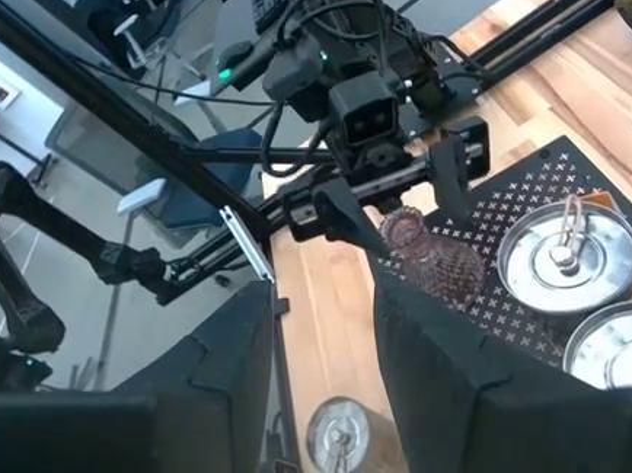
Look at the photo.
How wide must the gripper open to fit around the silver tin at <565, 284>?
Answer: around 0.074 m
